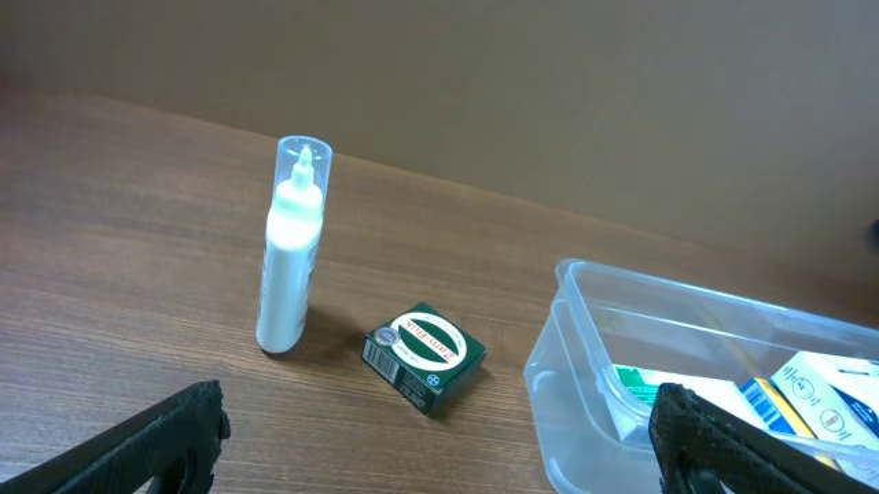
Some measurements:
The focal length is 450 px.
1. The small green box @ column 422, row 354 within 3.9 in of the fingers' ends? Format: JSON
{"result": false}
